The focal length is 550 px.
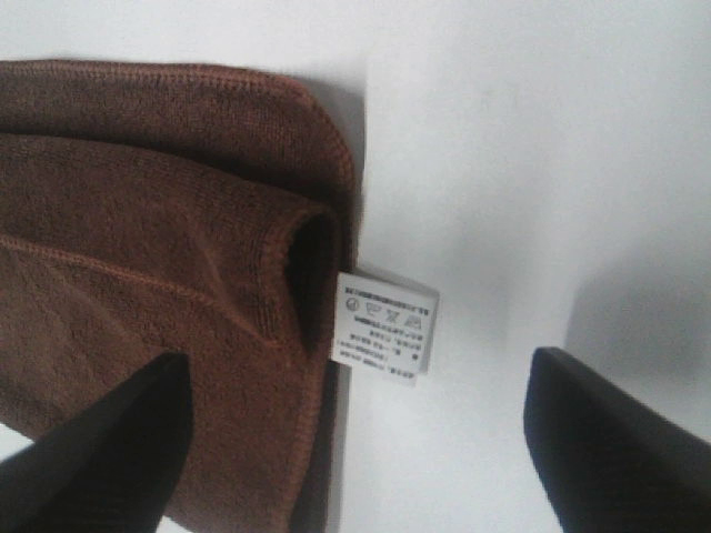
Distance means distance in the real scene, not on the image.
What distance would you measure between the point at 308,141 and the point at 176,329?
0.232 feet

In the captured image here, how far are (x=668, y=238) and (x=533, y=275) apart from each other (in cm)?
2.7

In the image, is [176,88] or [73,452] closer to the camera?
[73,452]

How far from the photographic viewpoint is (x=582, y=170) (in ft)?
0.378

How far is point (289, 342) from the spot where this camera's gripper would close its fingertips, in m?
0.027

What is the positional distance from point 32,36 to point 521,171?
0.522 ft

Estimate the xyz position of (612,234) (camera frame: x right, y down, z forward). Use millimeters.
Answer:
(53, -3, 115)

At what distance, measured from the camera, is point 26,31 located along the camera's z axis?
0.592 ft

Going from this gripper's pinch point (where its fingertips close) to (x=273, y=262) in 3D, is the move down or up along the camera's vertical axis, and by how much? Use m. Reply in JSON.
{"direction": "up", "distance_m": 0.028}

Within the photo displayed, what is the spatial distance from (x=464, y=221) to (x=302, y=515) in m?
0.097

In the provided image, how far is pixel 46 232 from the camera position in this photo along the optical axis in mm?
172

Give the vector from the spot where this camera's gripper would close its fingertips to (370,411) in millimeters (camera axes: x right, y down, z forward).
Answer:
(4, 11, 25)

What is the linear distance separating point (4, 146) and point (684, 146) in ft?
0.630

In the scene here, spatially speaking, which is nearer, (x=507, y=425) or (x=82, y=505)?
(x=82, y=505)

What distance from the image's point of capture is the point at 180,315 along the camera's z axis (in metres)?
0.164

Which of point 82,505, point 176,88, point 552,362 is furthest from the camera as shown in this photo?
point 176,88

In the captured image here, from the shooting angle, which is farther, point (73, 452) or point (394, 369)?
point (394, 369)

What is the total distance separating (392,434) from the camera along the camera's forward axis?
14.3 centimetres

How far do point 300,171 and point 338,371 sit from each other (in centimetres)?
5.4

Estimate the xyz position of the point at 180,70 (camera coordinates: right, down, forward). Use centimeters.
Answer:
(-4.8, -4.8, 15.2)

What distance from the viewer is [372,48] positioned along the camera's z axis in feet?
0.430

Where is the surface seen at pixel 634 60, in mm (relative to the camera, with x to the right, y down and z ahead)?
(54, -36, 109)

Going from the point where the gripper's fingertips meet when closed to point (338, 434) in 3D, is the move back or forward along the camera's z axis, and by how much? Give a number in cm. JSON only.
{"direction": "forward", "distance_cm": 3.0}

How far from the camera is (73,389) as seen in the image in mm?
193

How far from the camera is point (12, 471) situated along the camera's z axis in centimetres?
7.4

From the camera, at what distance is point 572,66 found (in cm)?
11.3

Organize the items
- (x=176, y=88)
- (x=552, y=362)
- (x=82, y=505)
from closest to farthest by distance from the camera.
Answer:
(x=82, y=505) < (x=552, y=362) < (x=176, y=88)
